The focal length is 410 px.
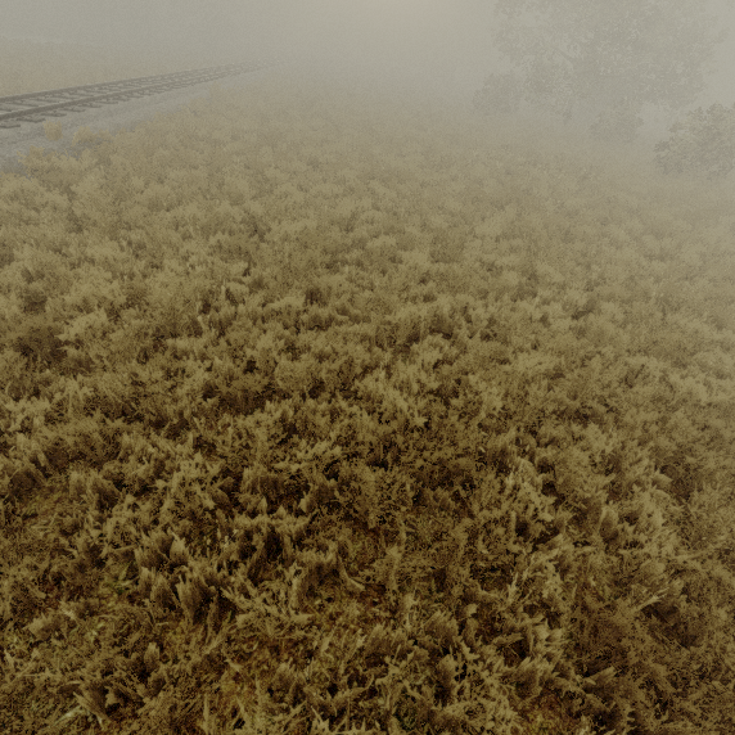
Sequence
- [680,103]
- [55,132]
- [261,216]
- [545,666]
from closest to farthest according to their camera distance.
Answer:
[545,666] → [261,216] → [55,132] → [680,103]

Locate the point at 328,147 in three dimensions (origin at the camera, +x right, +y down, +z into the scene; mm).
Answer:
(-1355, -7676, 14070)

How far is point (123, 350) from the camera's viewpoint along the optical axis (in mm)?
5067

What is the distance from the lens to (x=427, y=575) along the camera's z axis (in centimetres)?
327

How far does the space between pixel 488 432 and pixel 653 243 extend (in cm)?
899

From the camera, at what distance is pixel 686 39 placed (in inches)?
928

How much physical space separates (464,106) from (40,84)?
26.6m

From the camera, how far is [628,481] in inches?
169

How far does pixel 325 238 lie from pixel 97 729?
7345mm

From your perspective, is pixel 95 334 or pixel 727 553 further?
pixel 95 334

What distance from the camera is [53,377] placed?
4755mm

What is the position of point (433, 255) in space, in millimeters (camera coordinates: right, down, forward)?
(1339, -2282, 8198)

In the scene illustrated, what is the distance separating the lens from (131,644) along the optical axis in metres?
2.91

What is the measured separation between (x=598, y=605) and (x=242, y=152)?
565 inches

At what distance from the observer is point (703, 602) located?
351 centimetres

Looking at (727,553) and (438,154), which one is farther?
(438,154)

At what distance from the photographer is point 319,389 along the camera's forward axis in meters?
5.24

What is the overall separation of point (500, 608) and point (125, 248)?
7549mm

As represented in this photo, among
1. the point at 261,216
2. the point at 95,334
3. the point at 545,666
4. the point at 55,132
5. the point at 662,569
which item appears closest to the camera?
the point at 545,666

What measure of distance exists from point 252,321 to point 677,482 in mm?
5637

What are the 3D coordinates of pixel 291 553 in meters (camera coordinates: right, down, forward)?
(-0.60, 1.47, 3.33)

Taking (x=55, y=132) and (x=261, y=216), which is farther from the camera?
(x=55, y=132)
